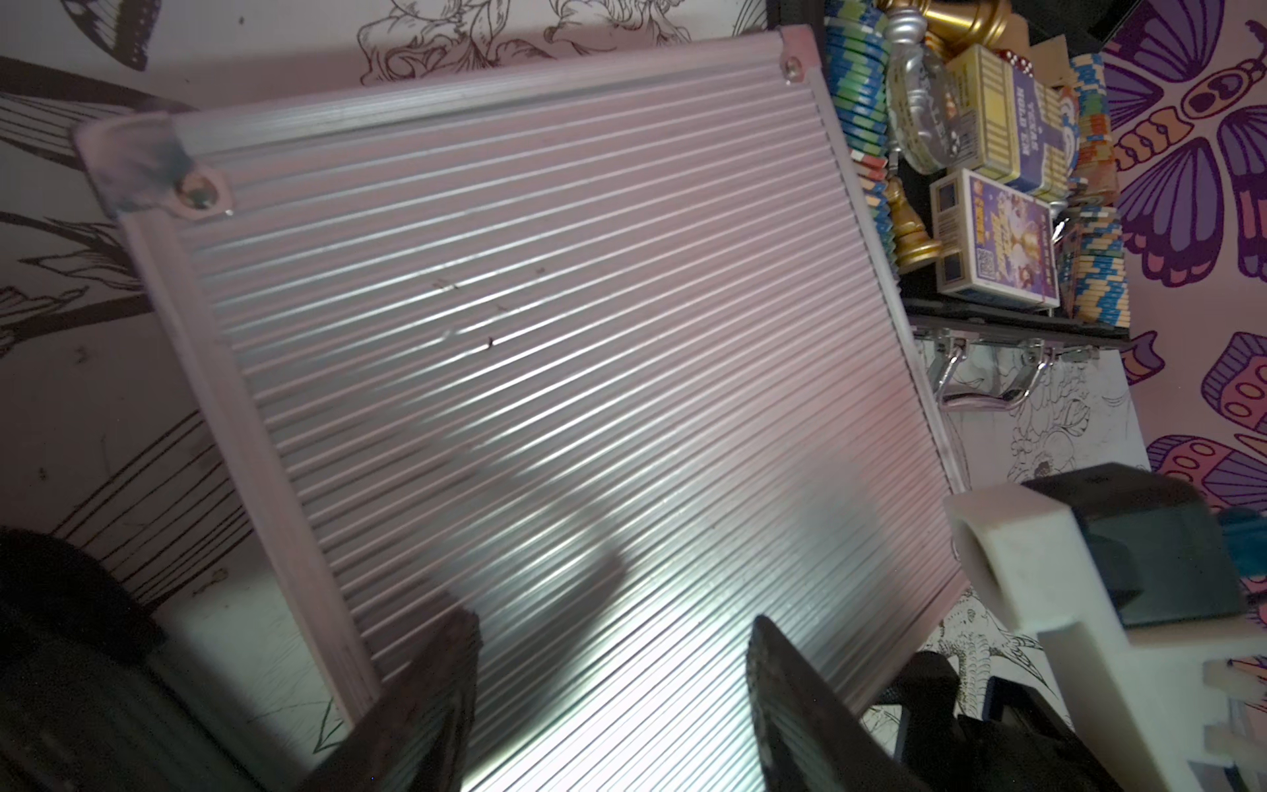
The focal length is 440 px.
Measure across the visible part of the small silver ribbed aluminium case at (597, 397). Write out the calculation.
Real span ≈ 20.4 cm
Edge pixels: (250, 514), (896, 297)
Apparent span = √((896 − 250)² + (514 − 297)²) = 681 px
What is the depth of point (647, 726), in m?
0.110
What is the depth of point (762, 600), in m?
0.131
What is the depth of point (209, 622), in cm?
12.6
